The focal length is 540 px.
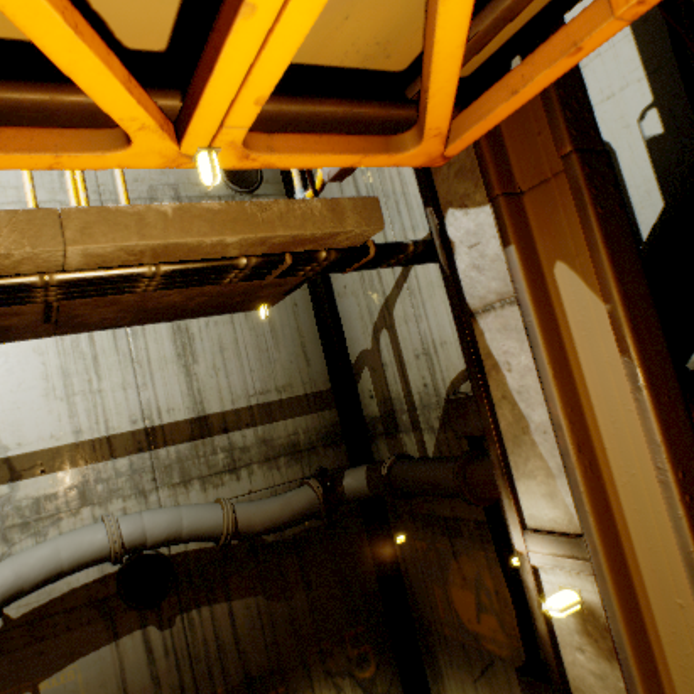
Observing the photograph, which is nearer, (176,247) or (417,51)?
(417,51)

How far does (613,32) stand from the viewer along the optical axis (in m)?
1.96

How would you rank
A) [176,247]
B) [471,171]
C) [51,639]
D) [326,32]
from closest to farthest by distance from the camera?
[326,32] → [176,247] → [471,171] → [51,639]

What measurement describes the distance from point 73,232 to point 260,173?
25.6 feet

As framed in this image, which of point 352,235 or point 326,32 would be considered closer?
point 326,32

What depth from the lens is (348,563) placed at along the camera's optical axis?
30.5ft

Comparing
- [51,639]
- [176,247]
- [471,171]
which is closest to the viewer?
[176,247]

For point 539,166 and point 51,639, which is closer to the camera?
point 539,166

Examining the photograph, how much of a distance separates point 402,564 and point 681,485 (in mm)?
7375

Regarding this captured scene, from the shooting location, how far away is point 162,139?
5.80 feet

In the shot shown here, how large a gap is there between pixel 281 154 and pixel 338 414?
25.9 ft

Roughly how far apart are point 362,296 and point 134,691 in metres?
6.77

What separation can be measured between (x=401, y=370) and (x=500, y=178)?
5.59 meters

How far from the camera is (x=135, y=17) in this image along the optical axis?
169 centimetres

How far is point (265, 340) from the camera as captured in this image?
9360 millimetres

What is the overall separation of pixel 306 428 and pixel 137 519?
3.50 m

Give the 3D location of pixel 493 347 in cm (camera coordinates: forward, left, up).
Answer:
(347, -87, 0)

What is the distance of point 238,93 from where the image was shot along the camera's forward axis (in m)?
1.67

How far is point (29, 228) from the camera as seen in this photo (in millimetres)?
2478

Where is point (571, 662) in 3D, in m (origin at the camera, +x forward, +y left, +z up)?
(3.34, -1.28, -1.85)

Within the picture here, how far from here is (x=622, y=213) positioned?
270 cm

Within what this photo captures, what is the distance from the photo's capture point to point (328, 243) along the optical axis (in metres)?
3.65

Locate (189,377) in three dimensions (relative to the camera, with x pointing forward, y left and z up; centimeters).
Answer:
(852, 258, -50)
